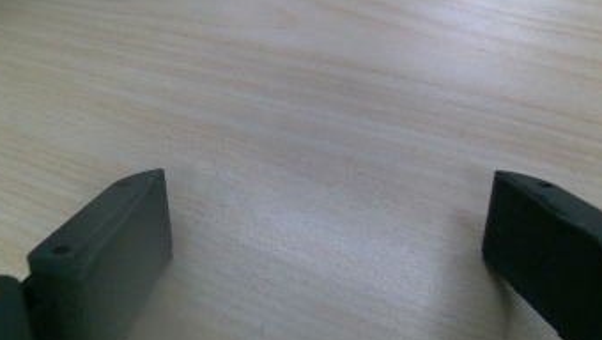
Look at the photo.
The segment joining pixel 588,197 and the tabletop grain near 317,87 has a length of eleven centimetres.
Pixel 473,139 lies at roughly fifteen centimetres from the camera.
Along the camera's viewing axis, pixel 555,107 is sixteen centimetres out.
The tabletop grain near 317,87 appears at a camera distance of sixteen centimetres.
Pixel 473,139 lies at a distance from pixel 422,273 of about six centimetres.
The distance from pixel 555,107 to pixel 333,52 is nine centimetres.
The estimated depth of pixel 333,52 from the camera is seventeen centimetres.
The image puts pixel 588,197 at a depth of fourteen centimetres.
